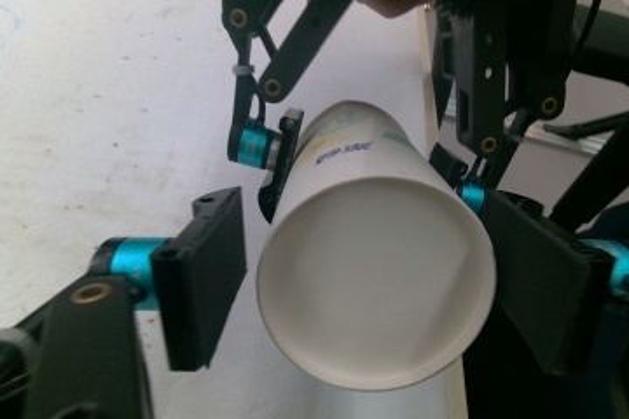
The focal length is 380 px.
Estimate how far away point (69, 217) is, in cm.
19.9
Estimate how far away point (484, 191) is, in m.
0.135
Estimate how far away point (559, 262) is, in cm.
7.6
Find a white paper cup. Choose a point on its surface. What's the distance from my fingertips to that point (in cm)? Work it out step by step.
Where the fingertips would meet: pixel (360, 234), depth ≈ 11.4 cm
White paper cup: pixel (376, 276), depth ≈ 7.6 cm
Forward = object depth - fingertip depth = 7.6 - 11.4 = -3.8 cm
Right of the fingertips ≈ 0.0 cm
Down from the fingertips ≈ 0.6 cm
Straight-line distance = √(forward² + right² + down²) = √((-3.8)² + 0.0² + 0.6²) = 3.8 cm
